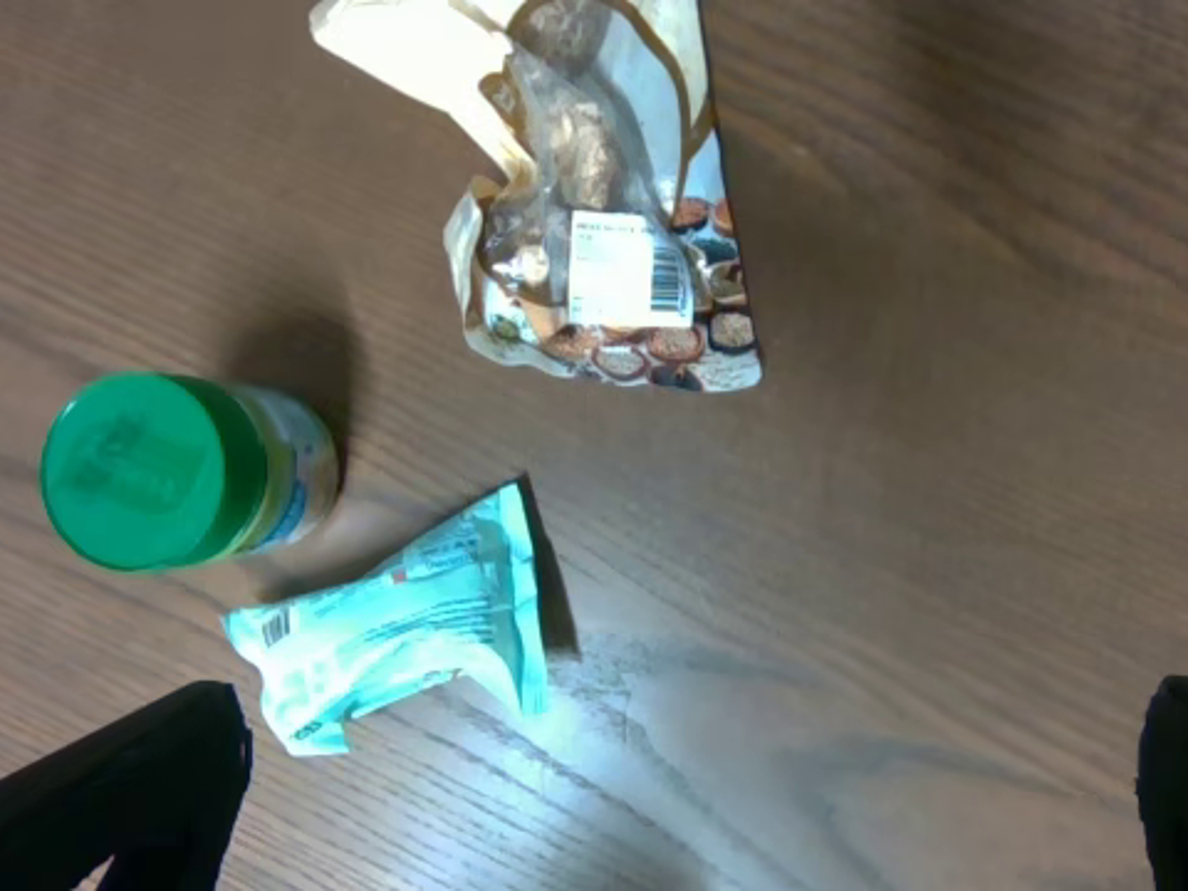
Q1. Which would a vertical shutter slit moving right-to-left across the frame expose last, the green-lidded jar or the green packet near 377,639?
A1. the green-lidded jar

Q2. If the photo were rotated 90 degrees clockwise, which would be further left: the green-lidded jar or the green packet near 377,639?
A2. the green packet

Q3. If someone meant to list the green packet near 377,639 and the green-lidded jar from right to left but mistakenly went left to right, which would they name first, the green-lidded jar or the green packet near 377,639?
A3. the green-lidded jar

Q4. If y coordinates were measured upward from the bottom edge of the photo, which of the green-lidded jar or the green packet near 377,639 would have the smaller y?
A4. the green packet

